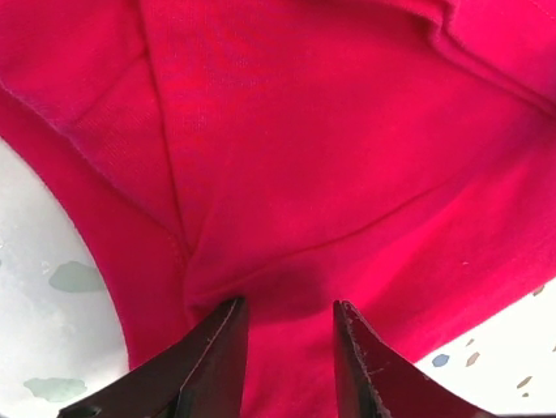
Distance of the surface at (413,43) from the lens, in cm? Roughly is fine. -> approximately 12 cm
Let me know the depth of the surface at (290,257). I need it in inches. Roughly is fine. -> approximately 6 in
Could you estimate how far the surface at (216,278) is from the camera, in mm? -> approximately 136 mm
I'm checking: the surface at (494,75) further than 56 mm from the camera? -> yes
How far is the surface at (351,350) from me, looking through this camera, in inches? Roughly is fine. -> approximately 4 in
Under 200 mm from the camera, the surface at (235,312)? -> yes
